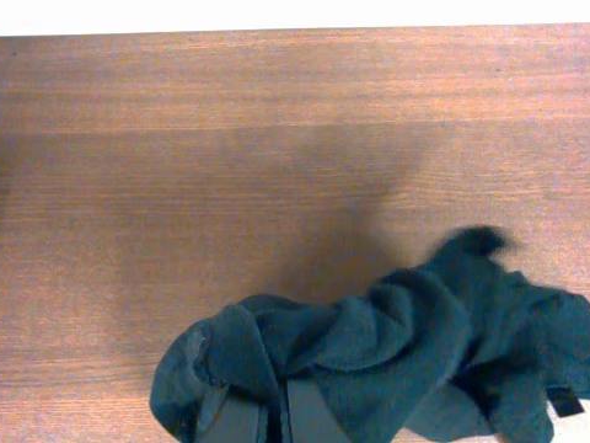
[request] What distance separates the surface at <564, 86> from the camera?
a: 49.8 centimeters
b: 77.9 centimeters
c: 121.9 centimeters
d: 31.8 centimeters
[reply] a: 49.8 centimeters
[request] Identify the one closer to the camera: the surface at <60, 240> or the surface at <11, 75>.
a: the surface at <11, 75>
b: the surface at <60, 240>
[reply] b: the surface at <60, 240>
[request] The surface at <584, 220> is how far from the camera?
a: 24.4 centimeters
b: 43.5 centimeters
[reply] b: 43.5 centimeters
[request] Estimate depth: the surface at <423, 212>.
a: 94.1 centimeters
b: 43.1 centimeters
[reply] b: 43.1 centimeters
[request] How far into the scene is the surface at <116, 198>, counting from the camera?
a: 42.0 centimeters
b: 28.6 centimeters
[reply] a: 42.0 centimeters
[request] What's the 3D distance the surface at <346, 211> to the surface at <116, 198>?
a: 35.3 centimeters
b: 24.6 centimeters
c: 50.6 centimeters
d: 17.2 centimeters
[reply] b: 24.6 centimeters
